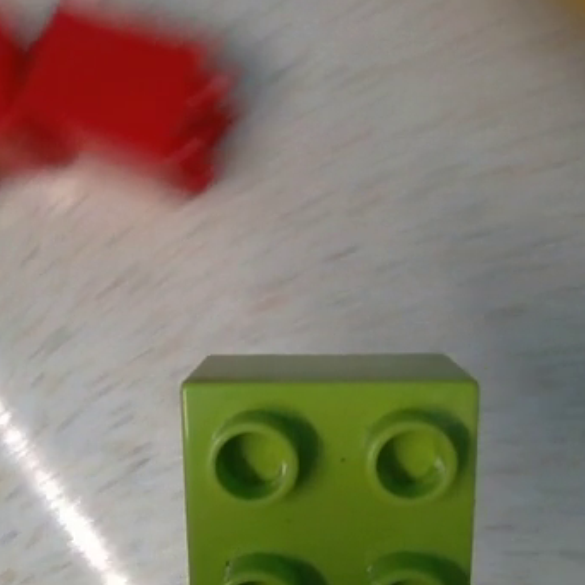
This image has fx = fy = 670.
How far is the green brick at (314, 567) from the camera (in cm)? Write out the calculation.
True size: about 2.9 cm
Endpoints: (190, 567), (469, 567)
Size in pixels = 469 - 190 = 279 px
Distance = focal length * true size / size in pixels = 670 * 2.9 / 279 = 7.0 cm
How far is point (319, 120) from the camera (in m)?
0.18
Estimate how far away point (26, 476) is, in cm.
18.5
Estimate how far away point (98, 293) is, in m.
0.18
